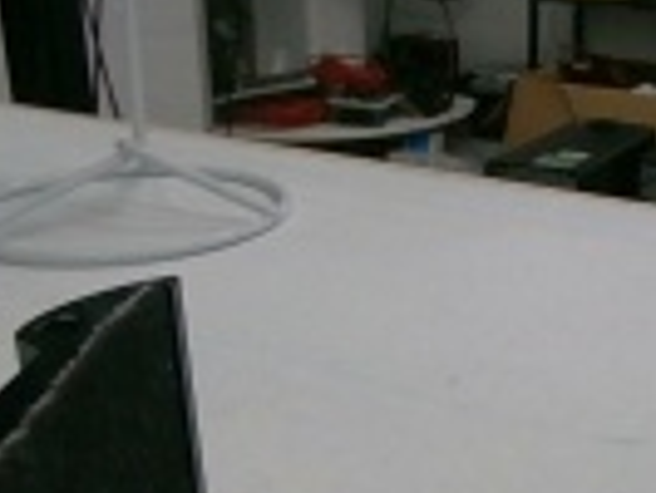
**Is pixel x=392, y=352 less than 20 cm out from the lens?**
no

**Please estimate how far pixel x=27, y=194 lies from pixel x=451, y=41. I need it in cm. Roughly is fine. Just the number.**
292

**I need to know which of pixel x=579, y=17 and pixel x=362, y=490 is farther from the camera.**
pixel x=579, y=17

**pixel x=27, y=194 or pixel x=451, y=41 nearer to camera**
pixel x=27, y=194

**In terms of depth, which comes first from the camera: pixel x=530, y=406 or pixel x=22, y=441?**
pixel x=22, y=441

